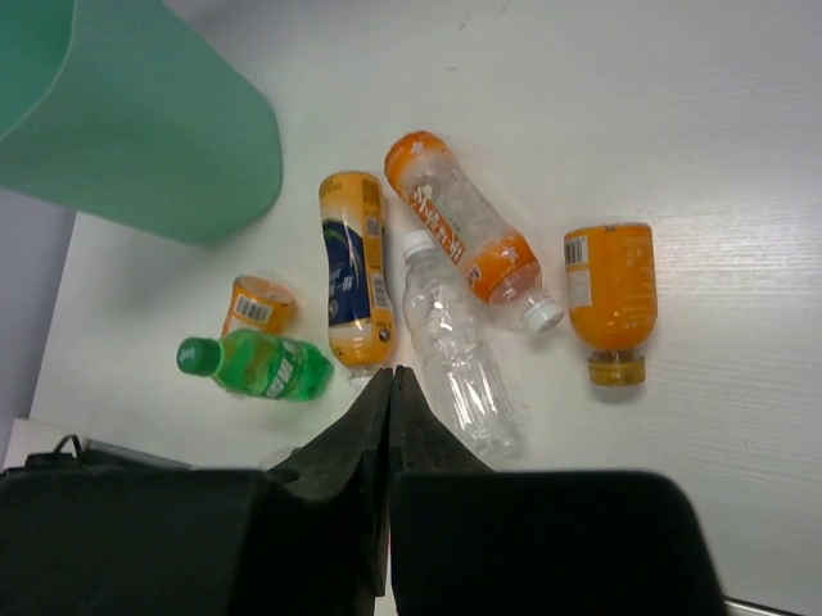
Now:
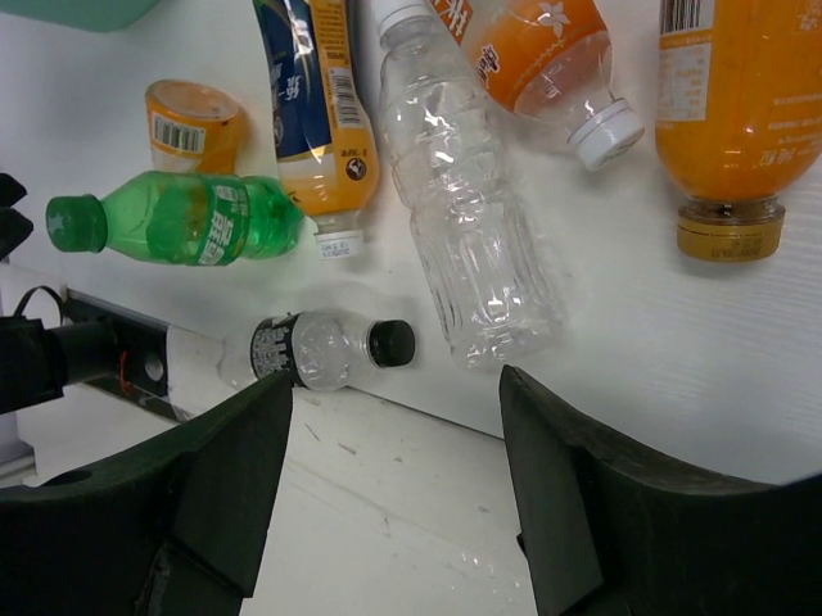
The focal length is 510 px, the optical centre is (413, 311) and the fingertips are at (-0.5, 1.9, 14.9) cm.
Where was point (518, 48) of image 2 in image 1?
[491, 267]
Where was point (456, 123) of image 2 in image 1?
[451, 309]
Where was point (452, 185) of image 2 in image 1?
[449, 346]
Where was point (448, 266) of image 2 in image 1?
[446, 398]
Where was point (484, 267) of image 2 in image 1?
[471, 399]
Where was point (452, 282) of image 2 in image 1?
[449, 409]
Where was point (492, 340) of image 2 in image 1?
[477, 449]
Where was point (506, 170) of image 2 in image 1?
[482, 339]
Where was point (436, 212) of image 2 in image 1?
[438, 362]
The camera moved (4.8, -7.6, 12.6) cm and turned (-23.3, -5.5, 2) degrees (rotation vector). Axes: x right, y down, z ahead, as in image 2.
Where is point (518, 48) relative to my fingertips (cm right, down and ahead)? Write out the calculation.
Match in image 1: (491, 267)
Lens distortion: small
Without the rotation = (491, 267) rotated by (23.3, 5.5, -2) degrees = (551, 29)
Shift in x = 551 − 518 = 33 px
Pixels from centre = 551 − 413 = 138 px
Depth = (focal length × move right − pixels from centre × move ahead) ÷ shift = (510 × 4.8 − 138 × 12.6) ÷ 33 = (2448 − 1738.8) ÷ 33 = 709.2 ÷ 33 = 21.5 cm
Right of the camera = (x − centre x) × depth ÷ focal length = (518 − 413) × 21.5 ÷ 510 = 4.4 cm
Down from the camera = (y − centre y) × depth ÷ focal length = (48 − 311) × 21.5 ÷ 510 = -11.1 cm
From the fingertips = (right, down, depth) − fingertips = (4.4, -11.1, 21.5) − (-0.5, 1.9, 14.9) = (4.9, -13.0, 6.6) cm
Between the fingers? no
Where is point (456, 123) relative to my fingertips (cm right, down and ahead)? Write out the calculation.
Match in image 1: (451, 309)
Lens distortion: small
Without the rotation = (451, 309) rotated by (23.3, 5.5, -2) degrees = (503, 85)
Shift in x = 503 − 456 = 47 px
Pixels from centre = 503 − 413 = 90 px
Depth = (focal length × move right − pixels from centre × move ahead) ÷ shift = (510 × 4.8 − 90 × 12.6) ÷ 47 = (2448 − 1134) ÷ 47 = 1314 ÷ 47 = 28.0 cm
Right of the camera = (x − centre x) × depth ÷ focal length = (456 − 413) × 28.0 ÷ 510 = 2.4 cm
Down from the camera = (y − centre y) × depth ÷ focal length = (123 − 311) × 28.0 ÷ 510 = -10.3 cm
From the fingertips = (right, down, depth) − fingertips = (2.4, -10.3, 28.0) − (-0.5, 1.9, 14.9) = (2.9, -12.2, 13.1) cm
Between the fingers? no
